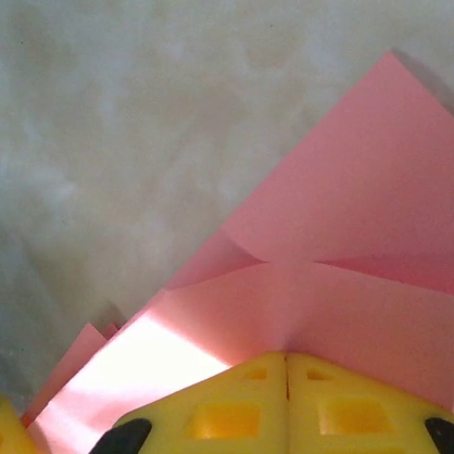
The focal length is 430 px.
> Looking at the image, how far left or right of the fingertips is the paper at (406, 218)? Round it.
2 centimetres to the right
> What vertical jog, in the end effector's frame, puts the fingertips in line with the paper at (406, 218)?
1. 4 centimetres down
2. 4 centimetres up
2
